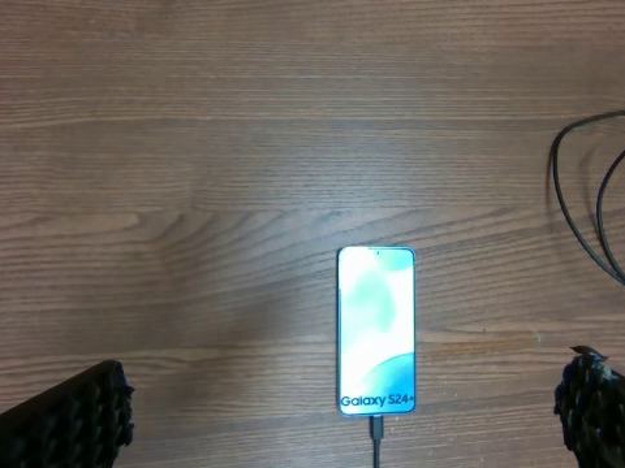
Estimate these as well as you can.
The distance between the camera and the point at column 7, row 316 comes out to thirty-seven centimetres.
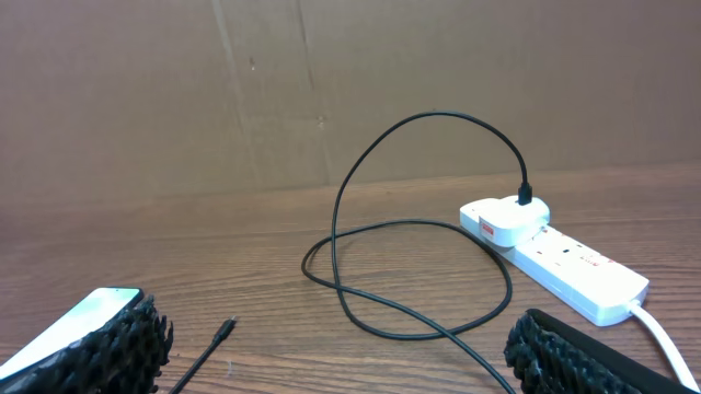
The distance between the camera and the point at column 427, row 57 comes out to fifty-four centimetres.
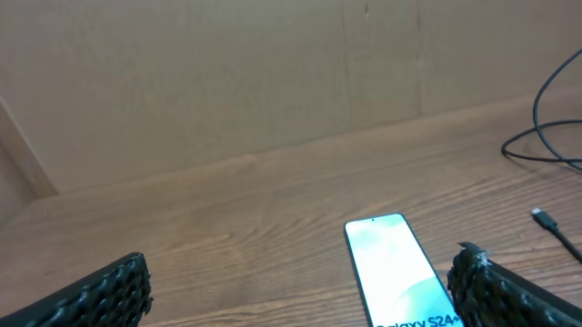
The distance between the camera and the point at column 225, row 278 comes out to thirty-five centimetres.
